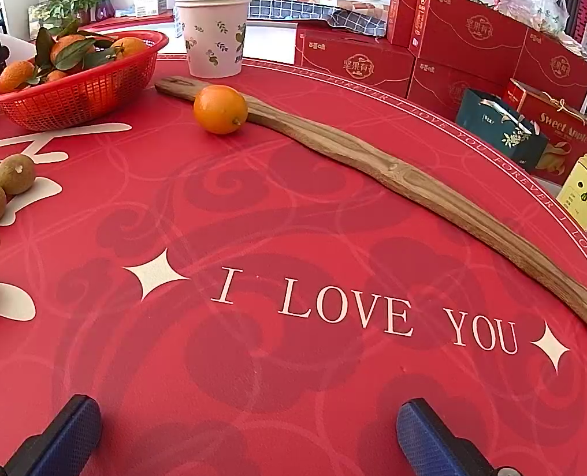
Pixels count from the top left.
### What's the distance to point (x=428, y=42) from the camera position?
104.3 cm

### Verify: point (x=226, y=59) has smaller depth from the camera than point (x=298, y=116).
nope

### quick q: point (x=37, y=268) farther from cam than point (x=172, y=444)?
yep

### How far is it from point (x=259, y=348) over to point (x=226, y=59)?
28.2 cm

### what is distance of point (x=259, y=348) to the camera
12.3 cm

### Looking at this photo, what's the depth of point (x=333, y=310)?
13.9 cm

